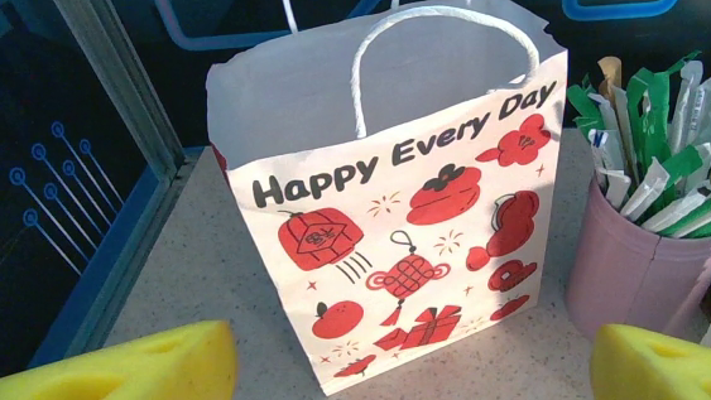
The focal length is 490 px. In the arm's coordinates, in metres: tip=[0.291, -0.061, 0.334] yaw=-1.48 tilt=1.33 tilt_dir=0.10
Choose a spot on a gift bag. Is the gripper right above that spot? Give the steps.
Gift bag: at (390, 234)
Going straight down, the gripper lands: below the picture
Gap right in the picture ≈ -0.022 m
Gap up in the picture ≈ 0.169 m
Picture right, in the arm's axes = (cos(yaw), sin(yaw)) = (cos(-1.48), sin(-1.48)) = (0.091, -0.996)
Picture up, in the arm's axes = (-sin(yaw), cos(yaw)) = (0.996, 0.091)
Move = gap right × picture right + gap up × picture up = -0.022 × (0.091, -0.996) + 0.169 × (0.996, 0.091) = (0.166, 0.037) m
Target = tip + move = (0.291, -0.061) + (0.166, 0.037) = (0.457, -0.024) m
Length of the move = √(0.166² + 0.037²) = 0.170 m
Lined up (within 0.02 m)? 0.170 ≥ 0.02, so no
